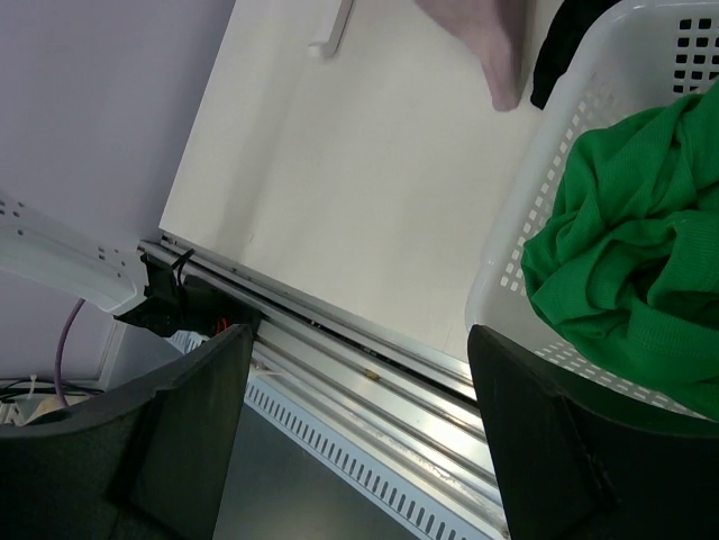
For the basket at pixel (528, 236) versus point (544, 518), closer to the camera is point (544, 518).
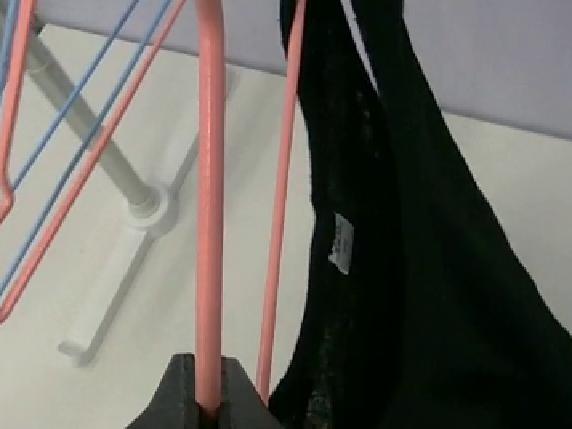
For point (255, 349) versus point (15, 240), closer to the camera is point (255, 349).
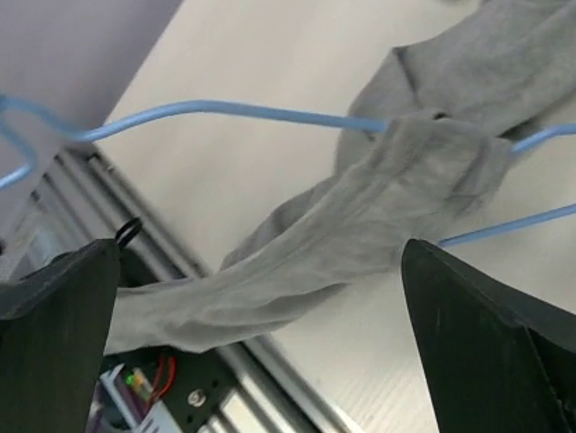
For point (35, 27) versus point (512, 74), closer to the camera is point (512, 74).
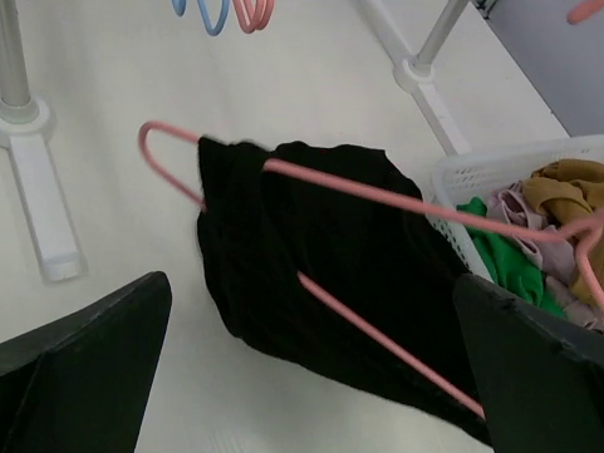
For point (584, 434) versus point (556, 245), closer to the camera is point (584, 434).
